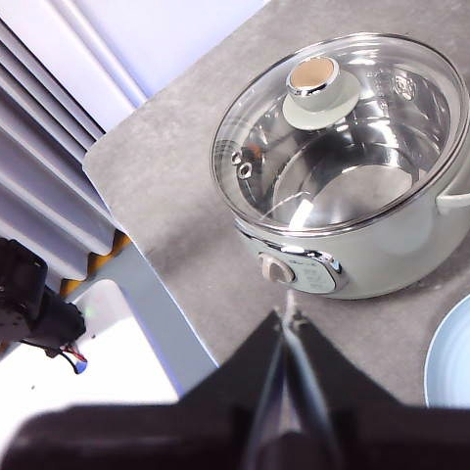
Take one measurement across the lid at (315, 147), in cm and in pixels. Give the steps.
True size: about 23.1 cm
Opposite edges: (225, 198), (453, 69)
Size in the image = sqrt((453 - 225)^2 + (198 - 69)^2) = 262 px
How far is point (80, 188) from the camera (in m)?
1.512
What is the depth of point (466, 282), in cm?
42.0
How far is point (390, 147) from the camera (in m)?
0.487
